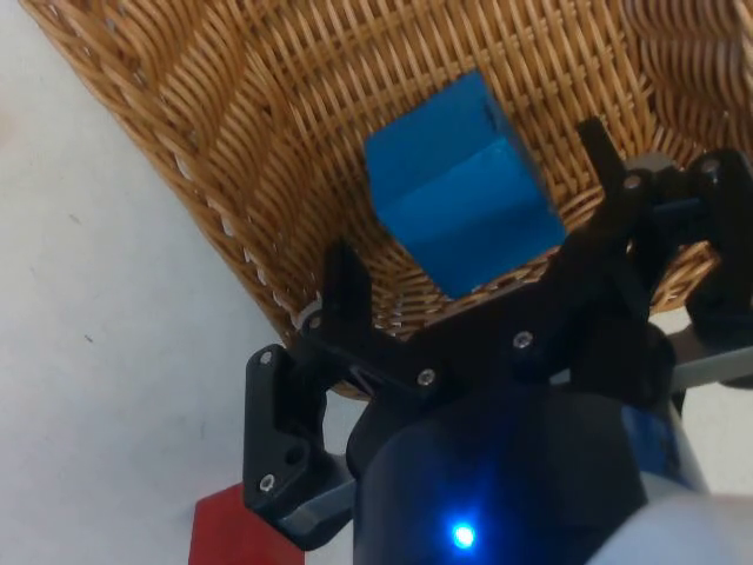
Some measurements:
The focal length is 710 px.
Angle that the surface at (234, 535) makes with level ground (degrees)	89
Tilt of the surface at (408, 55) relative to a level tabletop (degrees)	1
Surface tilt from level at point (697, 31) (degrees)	71
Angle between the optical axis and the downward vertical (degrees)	39
